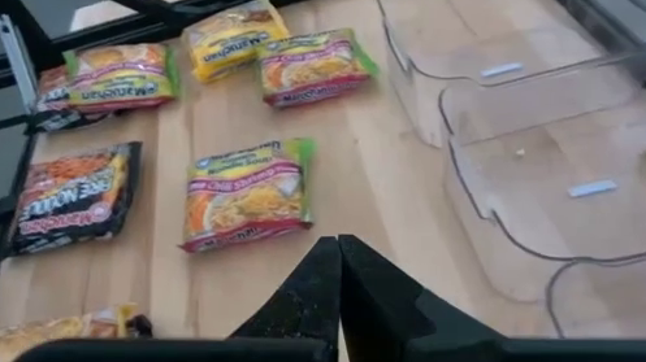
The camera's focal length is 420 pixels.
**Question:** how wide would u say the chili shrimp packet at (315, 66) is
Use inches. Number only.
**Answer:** 5.3

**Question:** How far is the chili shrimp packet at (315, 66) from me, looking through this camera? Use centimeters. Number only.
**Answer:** 49.6

